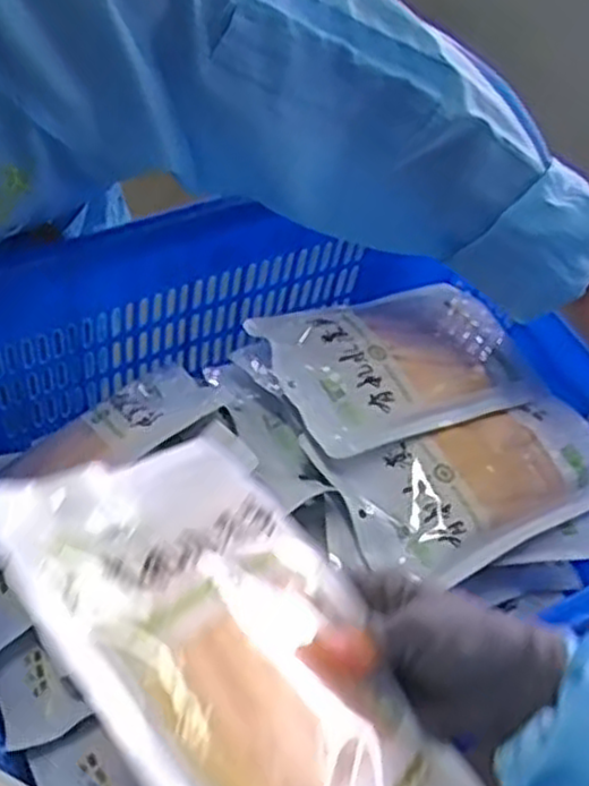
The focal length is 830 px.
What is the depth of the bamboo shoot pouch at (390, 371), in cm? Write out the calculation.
Edge pixels: (284, 394), (502, 326)
Physical size ~ 20.7 cm
Apparent size = sqrt((502 - 284)**2 + (394 - 326)**2) = 228 px
Depth = focal length * physical size / apparent size = 830 * 20.7 / 228 = 75.4 cm
